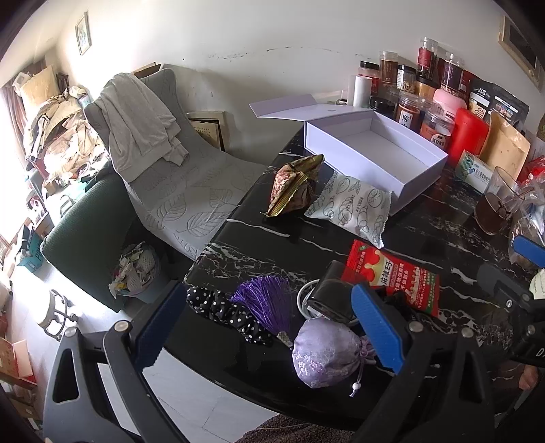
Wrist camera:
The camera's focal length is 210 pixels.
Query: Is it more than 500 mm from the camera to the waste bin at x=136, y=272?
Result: Yes.
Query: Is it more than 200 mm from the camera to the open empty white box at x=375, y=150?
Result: Yes.
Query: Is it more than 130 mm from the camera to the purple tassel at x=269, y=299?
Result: Yes.
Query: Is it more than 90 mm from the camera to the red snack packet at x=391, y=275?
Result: Yes.
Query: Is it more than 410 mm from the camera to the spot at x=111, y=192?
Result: Yes.
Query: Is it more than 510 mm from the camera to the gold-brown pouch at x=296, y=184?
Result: No.
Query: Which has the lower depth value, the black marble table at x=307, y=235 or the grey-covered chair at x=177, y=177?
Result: The black marble table.
